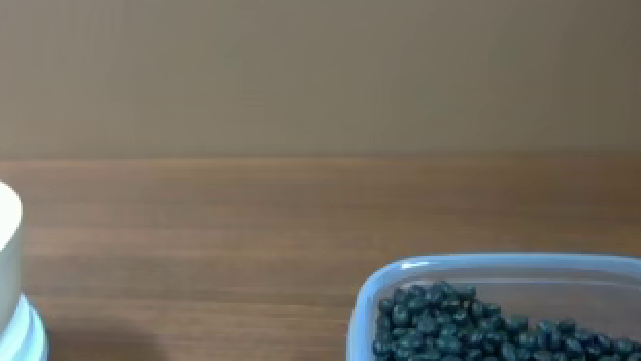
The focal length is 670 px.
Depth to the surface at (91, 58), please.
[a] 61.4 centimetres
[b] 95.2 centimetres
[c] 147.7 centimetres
a
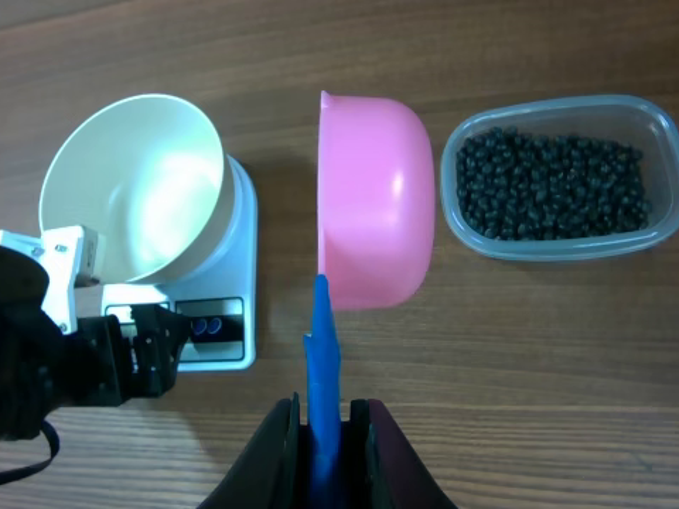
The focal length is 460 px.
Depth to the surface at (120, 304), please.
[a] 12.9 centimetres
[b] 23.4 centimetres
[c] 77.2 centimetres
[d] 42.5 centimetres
d
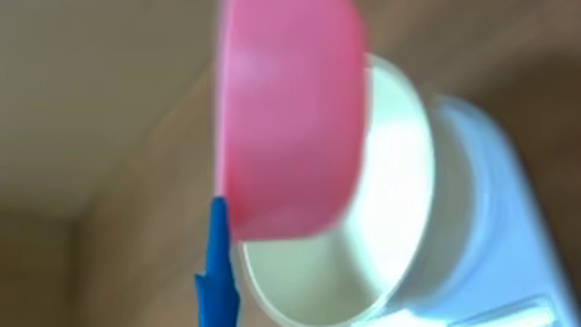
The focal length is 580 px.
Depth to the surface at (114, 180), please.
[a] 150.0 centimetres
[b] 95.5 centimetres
b
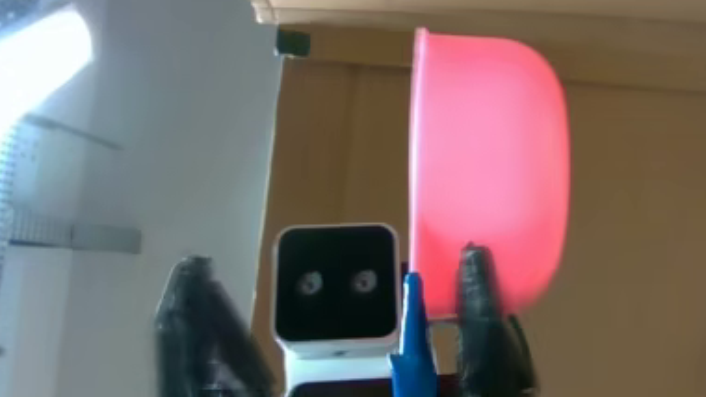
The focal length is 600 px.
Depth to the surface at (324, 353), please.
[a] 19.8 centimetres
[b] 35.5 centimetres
a
